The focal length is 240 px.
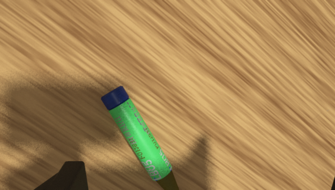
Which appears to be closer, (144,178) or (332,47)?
(144,178)

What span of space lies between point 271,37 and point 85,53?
0.511 ft

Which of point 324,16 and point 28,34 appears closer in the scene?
point 28,34

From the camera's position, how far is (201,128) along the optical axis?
0.195 meters

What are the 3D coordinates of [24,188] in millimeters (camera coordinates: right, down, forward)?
(-99, 65, 165)

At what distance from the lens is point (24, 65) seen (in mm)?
162

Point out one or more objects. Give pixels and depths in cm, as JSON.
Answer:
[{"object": "marker", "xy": [140, 137], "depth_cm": 16.5}]

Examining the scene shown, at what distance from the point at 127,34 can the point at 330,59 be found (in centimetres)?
18.8

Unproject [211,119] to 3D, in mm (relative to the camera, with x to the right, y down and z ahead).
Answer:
(36, 20, 197)

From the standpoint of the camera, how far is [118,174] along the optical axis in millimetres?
180

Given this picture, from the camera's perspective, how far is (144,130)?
0.548 feet

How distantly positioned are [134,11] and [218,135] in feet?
0.392

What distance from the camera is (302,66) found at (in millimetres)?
216

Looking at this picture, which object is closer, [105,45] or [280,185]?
[105,45]

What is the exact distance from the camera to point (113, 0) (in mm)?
175

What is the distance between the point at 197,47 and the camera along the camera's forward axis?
0.629ft

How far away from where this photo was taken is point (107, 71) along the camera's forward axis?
0.176 metres

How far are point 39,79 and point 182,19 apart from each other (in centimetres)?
11.4
